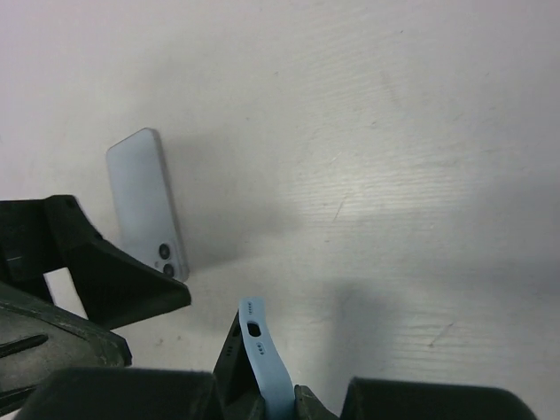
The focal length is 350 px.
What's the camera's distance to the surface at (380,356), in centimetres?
~25.5 centimetres
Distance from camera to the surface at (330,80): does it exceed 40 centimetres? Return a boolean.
false
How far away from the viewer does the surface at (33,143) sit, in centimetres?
~39.4 centimetres
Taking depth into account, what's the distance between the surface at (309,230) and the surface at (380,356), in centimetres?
~10.6 centimetres
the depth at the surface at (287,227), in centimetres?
~26.7 centimetres
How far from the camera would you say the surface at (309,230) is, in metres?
~0.259 metres
